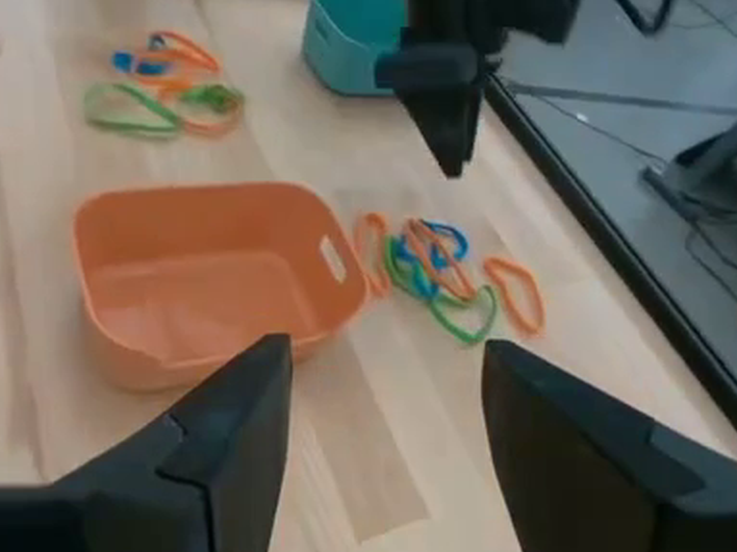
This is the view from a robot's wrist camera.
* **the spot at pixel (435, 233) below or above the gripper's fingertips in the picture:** Above.
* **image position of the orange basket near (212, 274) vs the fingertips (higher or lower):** Higher.
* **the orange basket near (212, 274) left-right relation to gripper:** Left.
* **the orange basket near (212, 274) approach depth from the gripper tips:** 274 mm.
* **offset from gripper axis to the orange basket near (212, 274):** 88 mm to the left / 97 mm down.
